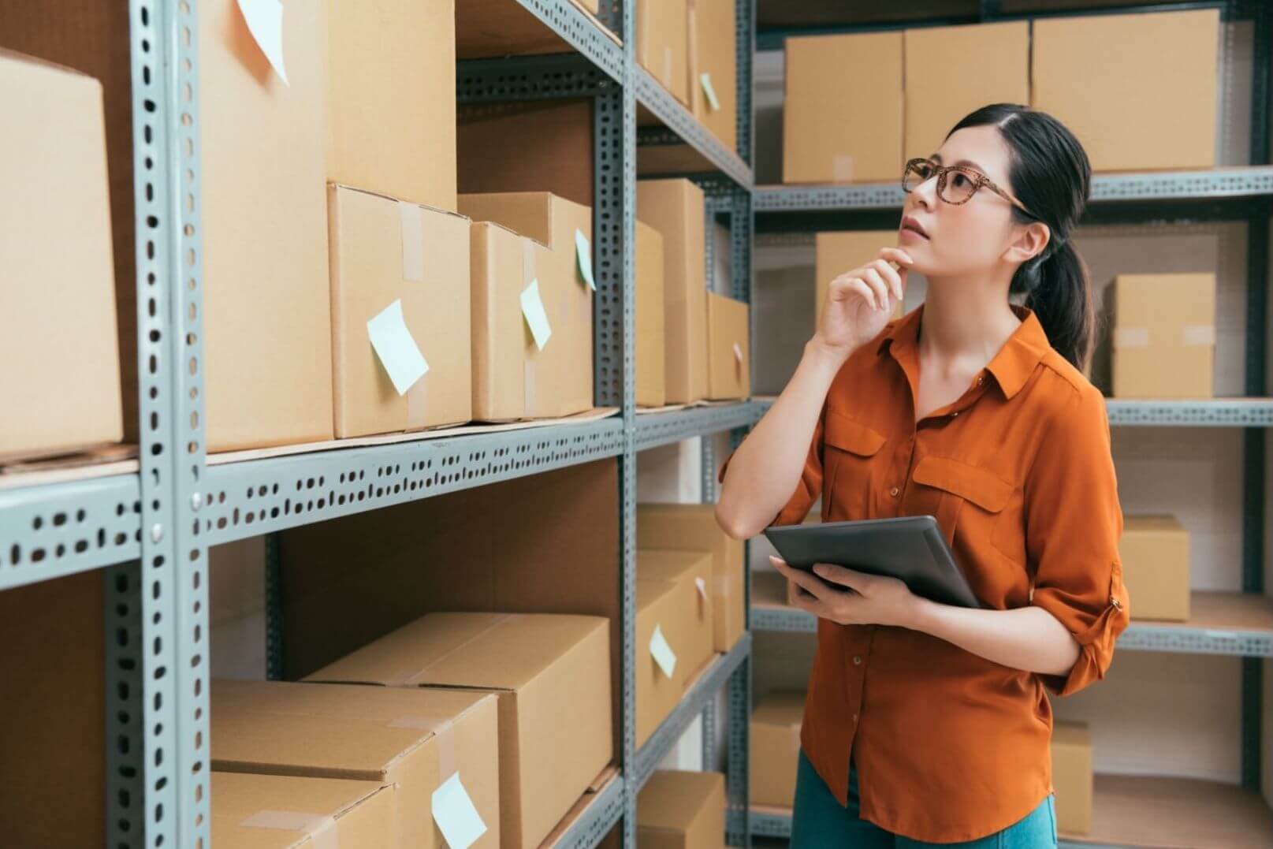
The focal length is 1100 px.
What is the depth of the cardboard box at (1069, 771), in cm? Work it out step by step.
Endpoints: (1072, 722), (1072, 835)
True size ≈ 27.5 cm
Size in pixels = 835 - 722 = 113 px
Depth = focal length · true size / size in pixels = 1100 · 27.5 / 113 = 267.7 cm
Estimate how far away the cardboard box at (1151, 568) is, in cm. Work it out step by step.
Endpoints: (1154, 514), (1156, 621)
True size ≈ 26.1 cm
Size in pixels = √((1156 - 1154)² + (621 - 514)²) = 107 px
Depth = focal length · true size / size in pixels = 1100 · 26.1 / 107 = 268.3 cm
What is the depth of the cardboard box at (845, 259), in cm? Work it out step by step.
Endpoints: (818, 233), (818, 324)
True size ≈ 23.2 cm
Size in pixels = 324 - 233 = 91 px
Depth = focal length · true size / size in pixels = 1100 · 23.2 / 91 = 280.4 cm
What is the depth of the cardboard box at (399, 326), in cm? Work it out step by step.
Endpoints: (398, 199), (399, 432)
True size ≈ 21.2 cm
Size in pixels = √((399 - 398)² + (432 - 199)²) = 233 px
Depth = focal length · true size / size in pixels = 1100 · 21.2 / 233 = 100.1 cm
